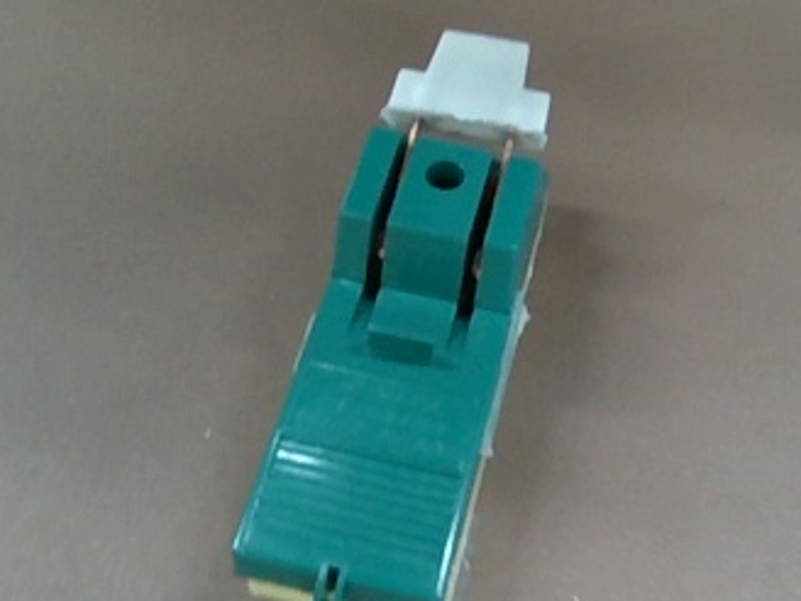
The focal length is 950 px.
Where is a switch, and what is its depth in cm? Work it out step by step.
Position in the image: (401, 438)
Endpoints: (321, 305), (512, 356)
Span in the image = √((512 − 321)² + (356 − 305)²) = 198 px
True span ≈ 4.4 cm
Depth = focal length × true span ÷ span in the image = 950 × 4.4 ÷ 198 = 21.1 cm
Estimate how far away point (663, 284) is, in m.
0.260
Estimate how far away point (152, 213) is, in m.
0.261
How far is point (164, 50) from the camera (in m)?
0.293
